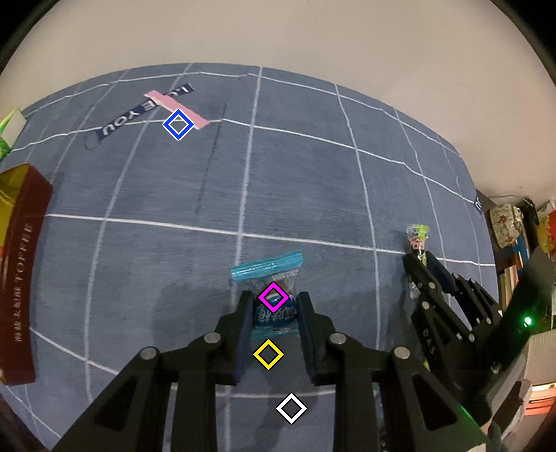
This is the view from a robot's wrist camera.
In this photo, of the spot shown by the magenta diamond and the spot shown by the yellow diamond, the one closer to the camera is the spot shown by the magenta diamond.
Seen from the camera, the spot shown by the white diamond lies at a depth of 12.7 centimetres.
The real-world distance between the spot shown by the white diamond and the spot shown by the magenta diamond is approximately 10.3 centimetres.
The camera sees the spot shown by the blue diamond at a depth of 19.2 centimetres.
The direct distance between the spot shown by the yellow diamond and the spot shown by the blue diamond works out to 23.8 centimetres.
